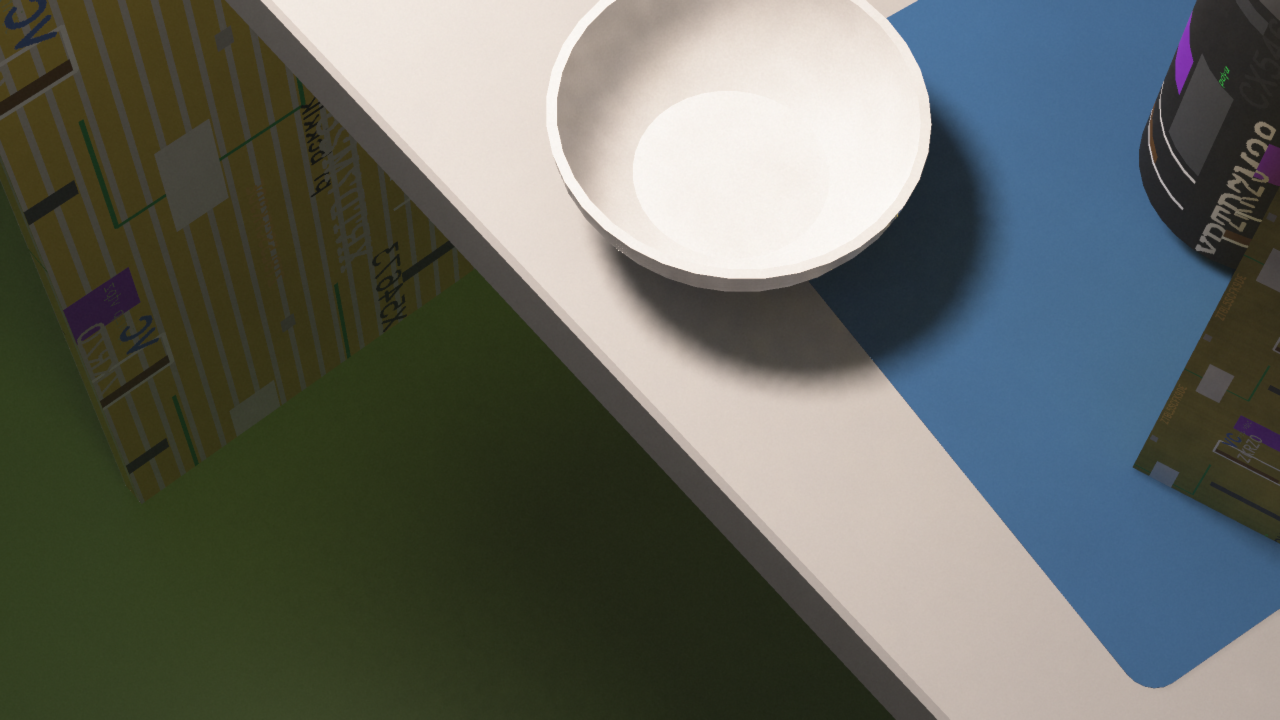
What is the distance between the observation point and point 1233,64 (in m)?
0.601

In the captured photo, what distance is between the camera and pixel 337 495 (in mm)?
1616

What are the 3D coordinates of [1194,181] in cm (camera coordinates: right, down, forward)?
(15.7, -5.0, 64.6)

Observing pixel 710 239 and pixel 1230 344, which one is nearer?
pixel 1230 344

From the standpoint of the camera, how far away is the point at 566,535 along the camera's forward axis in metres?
1.608

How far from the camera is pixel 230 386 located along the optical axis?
1.573 meters

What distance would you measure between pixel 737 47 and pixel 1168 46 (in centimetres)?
13.6

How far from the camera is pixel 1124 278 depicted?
0.670 metres

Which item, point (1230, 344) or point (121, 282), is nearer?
point (1230, 344)

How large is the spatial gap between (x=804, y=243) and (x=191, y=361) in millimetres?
913

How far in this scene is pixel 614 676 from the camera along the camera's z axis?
5.120ft

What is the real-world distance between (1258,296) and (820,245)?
150 millimetres

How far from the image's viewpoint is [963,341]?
2.160ft

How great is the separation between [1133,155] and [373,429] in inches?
40.02

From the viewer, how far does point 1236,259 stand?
0.661 meters

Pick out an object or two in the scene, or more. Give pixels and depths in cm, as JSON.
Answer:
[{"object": "bowl", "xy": [738, 134], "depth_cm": 68.4}]

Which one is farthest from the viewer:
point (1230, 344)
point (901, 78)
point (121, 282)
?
point (121, 282)

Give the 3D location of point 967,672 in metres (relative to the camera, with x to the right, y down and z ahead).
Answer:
(0.088, 0.084, 0.612)
